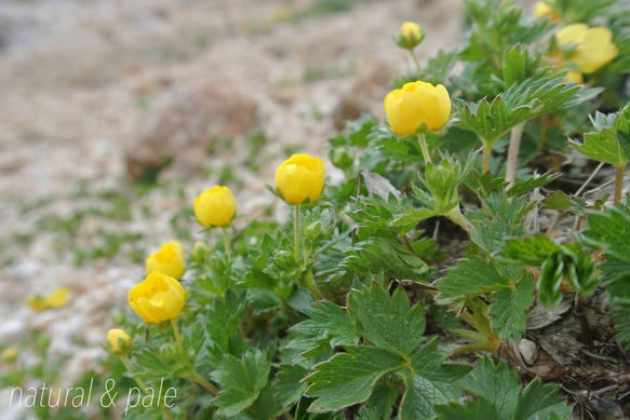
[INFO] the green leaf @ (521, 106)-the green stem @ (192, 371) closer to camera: green leaf
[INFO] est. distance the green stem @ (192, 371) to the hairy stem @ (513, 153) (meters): 0.125
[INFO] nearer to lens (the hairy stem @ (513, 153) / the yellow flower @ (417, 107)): yellow flower
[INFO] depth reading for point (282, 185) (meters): 0.166
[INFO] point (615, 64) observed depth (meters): 0.220
